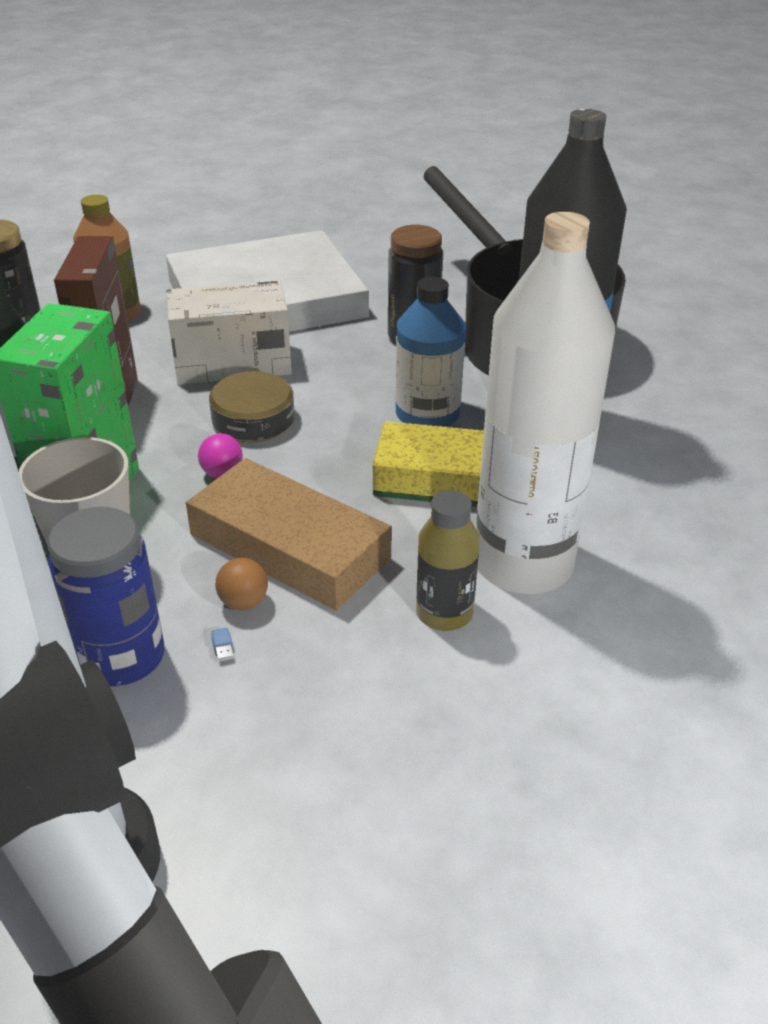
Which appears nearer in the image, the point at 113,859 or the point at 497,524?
the point at 113,859

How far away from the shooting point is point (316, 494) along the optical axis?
0.90 meters

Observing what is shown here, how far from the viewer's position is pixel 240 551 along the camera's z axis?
0.88 m

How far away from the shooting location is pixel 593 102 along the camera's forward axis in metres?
1.81

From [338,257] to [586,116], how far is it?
46.3cm

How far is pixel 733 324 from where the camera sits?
1210mm

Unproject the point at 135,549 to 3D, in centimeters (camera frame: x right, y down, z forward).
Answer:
(-17.5, 2.6, 71.9)

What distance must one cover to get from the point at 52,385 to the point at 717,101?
1.46 metres

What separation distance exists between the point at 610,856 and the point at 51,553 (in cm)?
42.8

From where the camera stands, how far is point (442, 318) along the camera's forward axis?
976mm

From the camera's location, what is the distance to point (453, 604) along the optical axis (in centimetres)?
80.8

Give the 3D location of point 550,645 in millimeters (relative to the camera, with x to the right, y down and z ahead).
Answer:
(133, 106, 816)

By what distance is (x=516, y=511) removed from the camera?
80.7 centimetres

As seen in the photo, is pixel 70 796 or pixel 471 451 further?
pixel 471 451

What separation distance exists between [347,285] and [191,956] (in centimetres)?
93.4

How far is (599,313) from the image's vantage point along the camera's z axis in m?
0.72

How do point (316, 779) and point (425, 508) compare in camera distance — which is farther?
point (425, 508)
